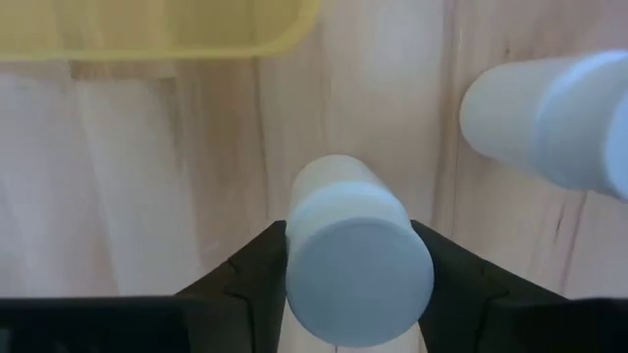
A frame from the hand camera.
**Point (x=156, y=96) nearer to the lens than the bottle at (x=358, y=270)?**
no

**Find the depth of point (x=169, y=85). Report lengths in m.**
about 0.134 meters

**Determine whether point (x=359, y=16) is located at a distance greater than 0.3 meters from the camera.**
no

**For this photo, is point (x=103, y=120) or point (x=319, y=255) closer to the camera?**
point (x=319, y=255)

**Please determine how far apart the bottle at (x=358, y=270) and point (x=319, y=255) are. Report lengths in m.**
about 0.010 meters

